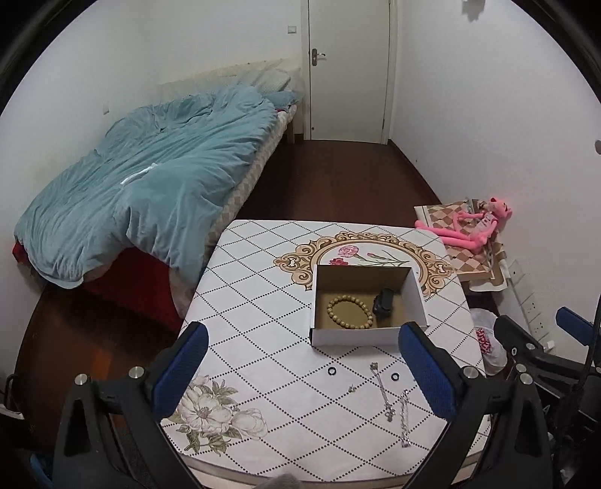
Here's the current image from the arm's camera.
Prompt: How far does the camera sit from the surface at column 453, row 341? Use m. Tell me briefly.
Response: Roughly 0.343 m.

Prompt: Of the surface at column 286, row 395 and the surface at column 203, row 74, which one is farther from the camera? Tell me briefly.
Response: The surface at column 203, row 74 sits farther back.

Prompt: Tell me if the surface at column 253, row 298 is farther away than the surface at column 356, row 111. (Y/N)
Response: N.

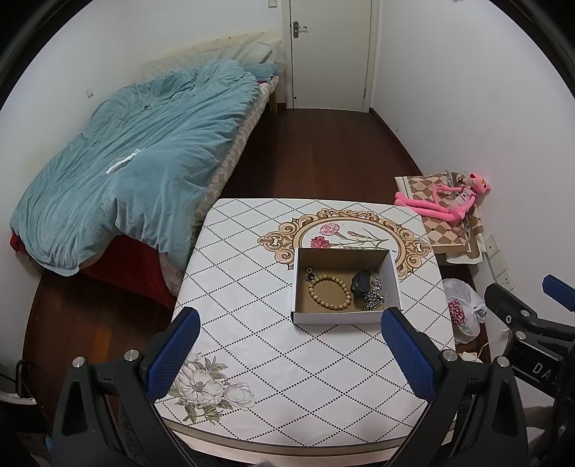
Prompt: How far does the camera sit from the surface at column 200, row 205? Use m. Tell me briefly.
Response: Roughly 0.580 m.

Prompt: Of the surface at column 270, row 181 and the surface at column 307, row 135, which one is farther from the camera? Tell me briefly.
Response: The surface at column 307, row 135 sits farther back.

Prompt: Tell me if the surface at column 194, row 184 is farther away than the surface at column 173, row 406. (Y/N)
Response: Y.

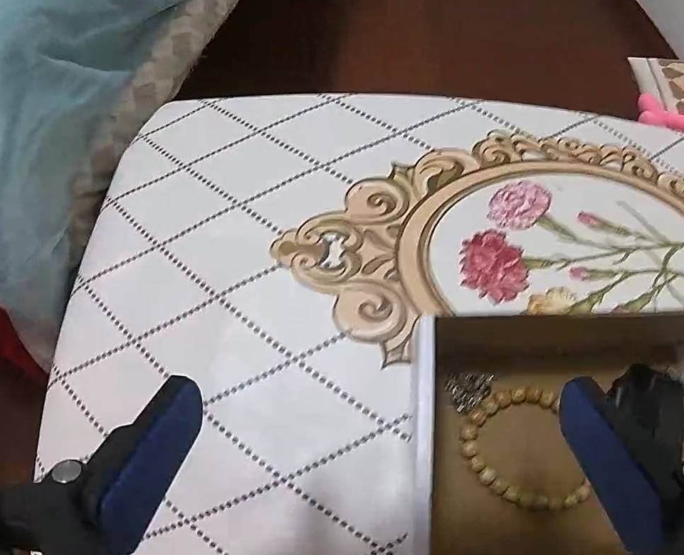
Prompt: How far does the camera sit from the surface at column 294, row 142? Use m. Tell me briefly.
Response: Roughly 0.312 m.

Prompt: Of the surface at column 194, row 453 and the surface at column 141, row 108, which one is farther from the camera? Tell me briefly.
Response: The surface at column 141, row 108 sits farther back.

Prompt: Tell me if the surface at column 327, row 217 is farther away than the surface at column 656, row 19. (Y/N)
Response: N.

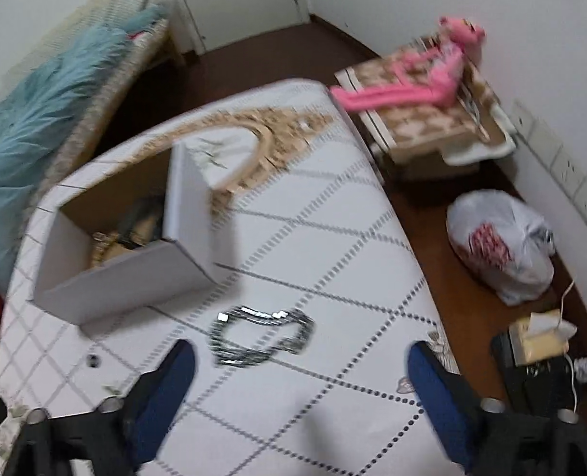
Prompt: How far does the camera sit from the surface at column 431, row 391? Use m. Tell me briefly.
Response: Roughly 0.080 m.

Prompt: Of the surface at column 122, row 119 and the surface at column 483, row 321, which one is farther from the camera? Tell me briefly.
Response: The surface at column 122, row 119 sits farther back.

Prompt: Tell me if the surface at column 333, row 155 is farther away than the surface at column 410, row 222. (Y/N)
Response: N.

